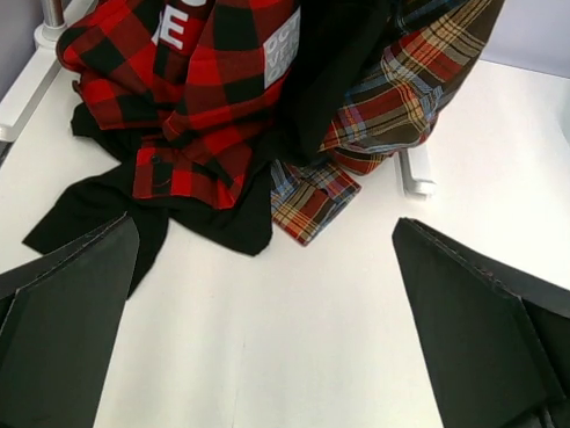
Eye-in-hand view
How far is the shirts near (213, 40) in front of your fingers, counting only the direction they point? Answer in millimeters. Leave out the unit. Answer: 230
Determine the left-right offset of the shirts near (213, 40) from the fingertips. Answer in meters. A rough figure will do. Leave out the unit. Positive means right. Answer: -0.05
